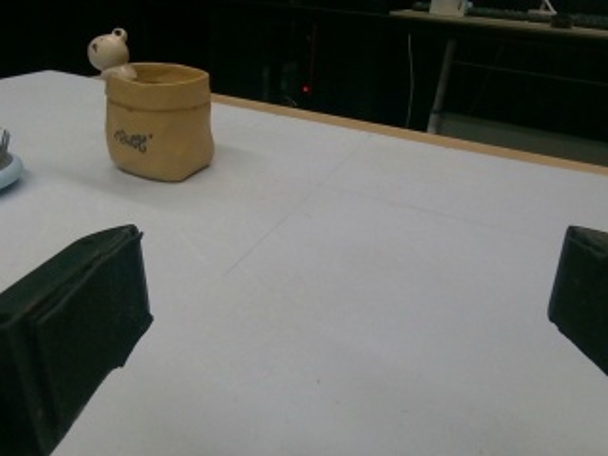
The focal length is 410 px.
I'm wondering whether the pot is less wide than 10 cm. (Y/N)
Y
